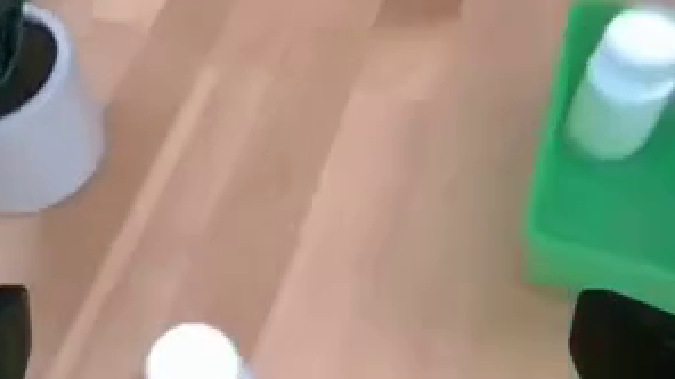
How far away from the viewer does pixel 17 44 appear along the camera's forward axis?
13.56 inches

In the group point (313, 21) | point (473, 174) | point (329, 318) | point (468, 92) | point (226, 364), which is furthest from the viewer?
point (313, 21)

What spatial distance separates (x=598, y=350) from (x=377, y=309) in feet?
0.87

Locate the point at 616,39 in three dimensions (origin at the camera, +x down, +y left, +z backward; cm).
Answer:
(-6.9, -12.5, -36.4)

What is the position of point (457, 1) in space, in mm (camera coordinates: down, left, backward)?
(-119, -73, -487)

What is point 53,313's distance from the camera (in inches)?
14.26

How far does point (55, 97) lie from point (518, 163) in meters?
0.25

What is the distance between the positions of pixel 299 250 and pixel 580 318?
27.9 cm

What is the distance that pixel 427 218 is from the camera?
39.8 cm

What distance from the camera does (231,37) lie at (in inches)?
18.55

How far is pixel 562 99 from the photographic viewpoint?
38.0 centimetres

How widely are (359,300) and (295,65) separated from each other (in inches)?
6.36

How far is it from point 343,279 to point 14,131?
180 millimetres

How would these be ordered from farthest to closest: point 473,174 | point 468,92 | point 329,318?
point 468,92 → point 473,174 → point 329,318

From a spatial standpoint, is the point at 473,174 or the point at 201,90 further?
the point at 201,90

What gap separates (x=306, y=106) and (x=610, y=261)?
18.7cm

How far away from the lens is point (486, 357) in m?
0.36

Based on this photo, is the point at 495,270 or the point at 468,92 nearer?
the point at 495,270

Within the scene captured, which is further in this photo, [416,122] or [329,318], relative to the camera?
[416,122]

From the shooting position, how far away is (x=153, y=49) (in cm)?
46.7

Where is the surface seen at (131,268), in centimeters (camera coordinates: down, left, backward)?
(4.2, 10.9, -37.8)

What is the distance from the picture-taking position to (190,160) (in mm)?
418

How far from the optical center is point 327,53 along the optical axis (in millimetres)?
463
